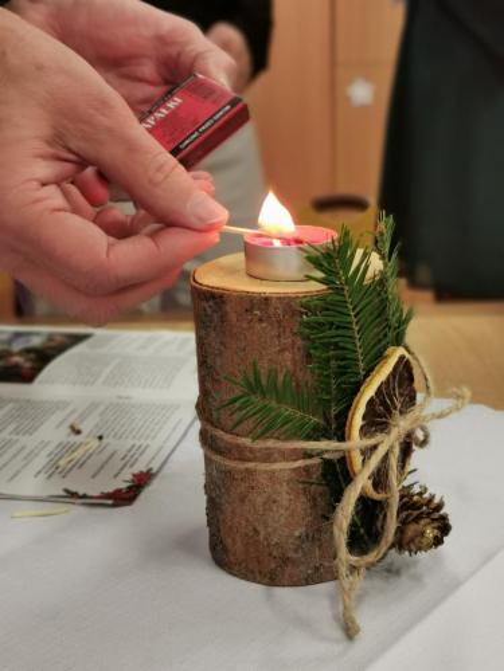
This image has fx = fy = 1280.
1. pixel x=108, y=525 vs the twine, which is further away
Pixel x=108, y=525.
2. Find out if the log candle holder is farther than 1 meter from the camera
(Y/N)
N.
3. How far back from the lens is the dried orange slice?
Approximately 0.513 meters.
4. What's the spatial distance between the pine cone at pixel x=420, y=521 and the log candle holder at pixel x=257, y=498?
Approximately 0.067 meters.
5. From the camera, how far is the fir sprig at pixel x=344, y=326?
Approximately 0.496 meters.
